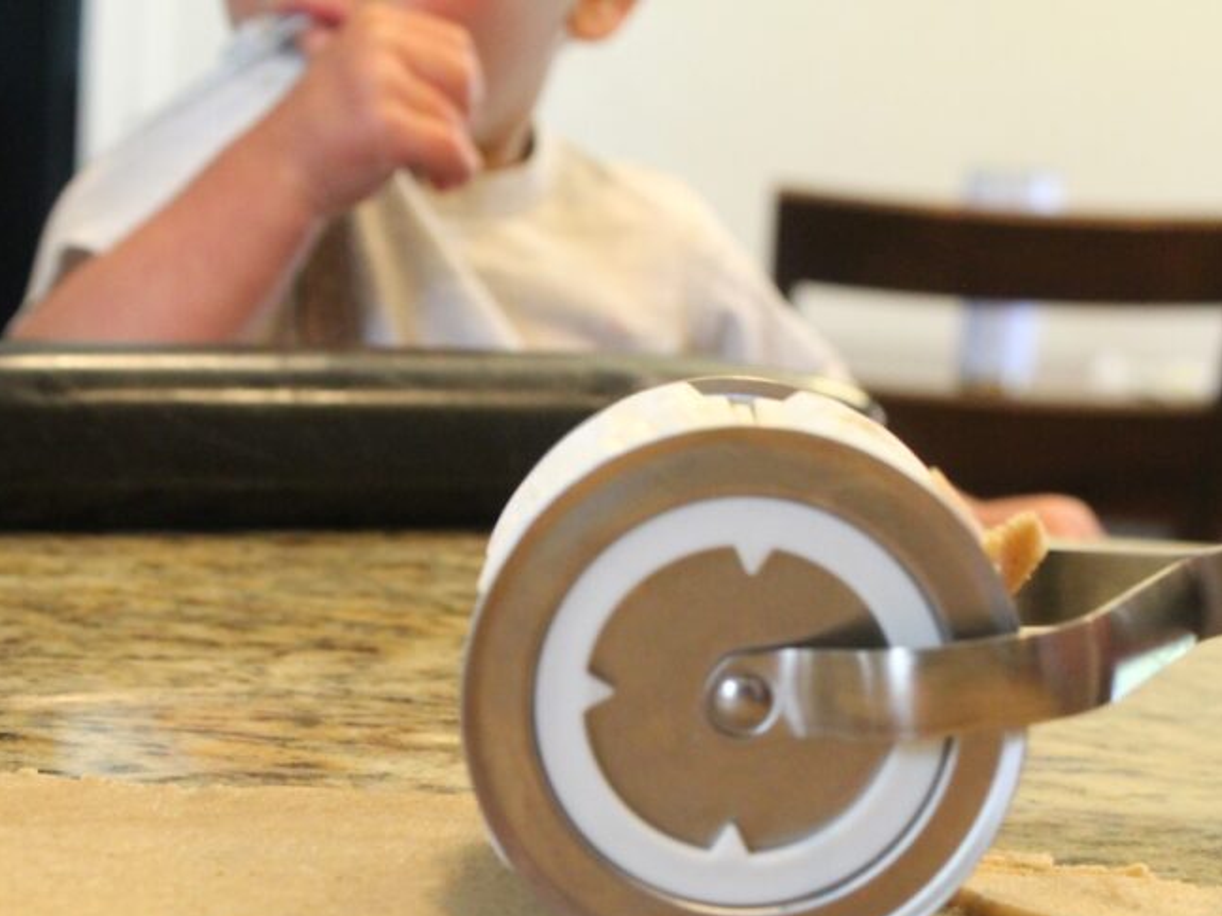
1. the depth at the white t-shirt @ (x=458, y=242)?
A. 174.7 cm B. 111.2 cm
B.
